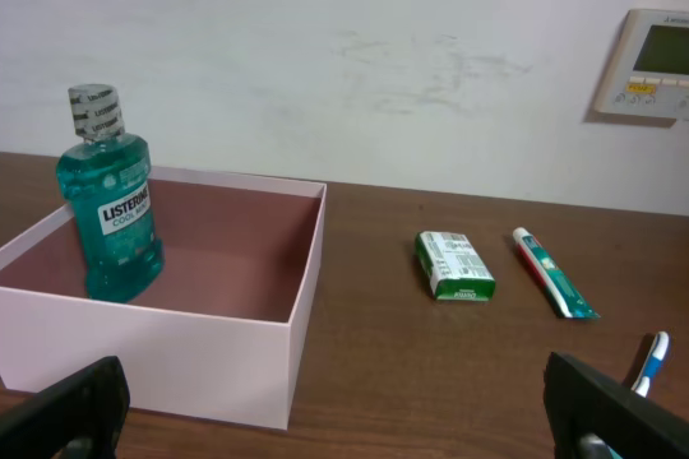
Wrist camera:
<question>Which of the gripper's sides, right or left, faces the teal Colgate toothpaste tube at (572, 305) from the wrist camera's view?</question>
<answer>Right</answer>
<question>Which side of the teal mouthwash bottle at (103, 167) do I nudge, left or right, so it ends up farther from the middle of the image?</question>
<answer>Right</answer>
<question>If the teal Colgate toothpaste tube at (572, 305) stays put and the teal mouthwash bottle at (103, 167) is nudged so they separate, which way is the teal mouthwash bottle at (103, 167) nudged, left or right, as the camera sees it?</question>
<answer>Left</answer>
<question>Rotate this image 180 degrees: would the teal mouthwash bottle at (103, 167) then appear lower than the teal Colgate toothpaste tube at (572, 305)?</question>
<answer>Yes</answer>
